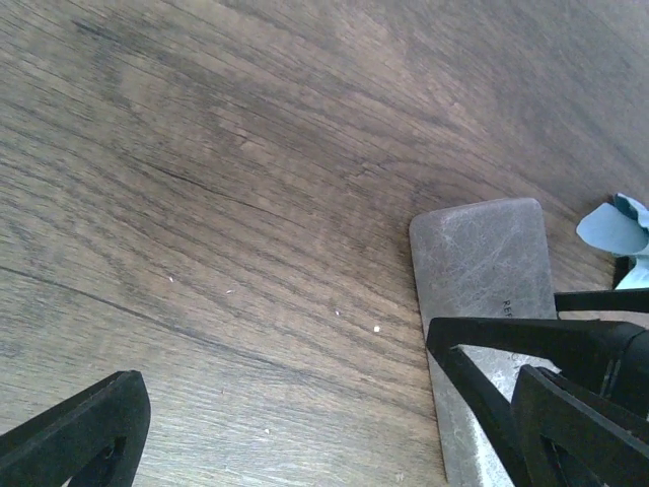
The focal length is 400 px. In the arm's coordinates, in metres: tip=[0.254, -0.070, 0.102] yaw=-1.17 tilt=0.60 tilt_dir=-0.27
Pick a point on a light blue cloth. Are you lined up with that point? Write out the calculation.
Light blue cloth: at (616, 228)
Going straight down, the gripper lands at: (250, 328)
Gap right in the image: about 0.236 m
Gap up in the image: about 0.049 m
Image right, in the arm's axes = (cos(yaw), sin(yaw)) = (cos(-1.17), sin(-1.17)) = (0.390, -0.921)
Image up, in the arm's axes = (-sin(yaw), cos(yaw)) = (0.921, 0.390)
Move = gap right * image right + gap up * image up = 0.236 * (0.390, -0.921) + 0.049 * (0.921, 0.390) = (0.137, -0.198) m
Goal = tip + move = (0.254, -0.070) + (0.137, -0.198) = (0.391, -0.268) m
Distance to move = sqrt(0.137^2 + (-0.198)^2) = 0.241 m
Lined up (within 0.02 m)? 0.241 >= 0.02, so no
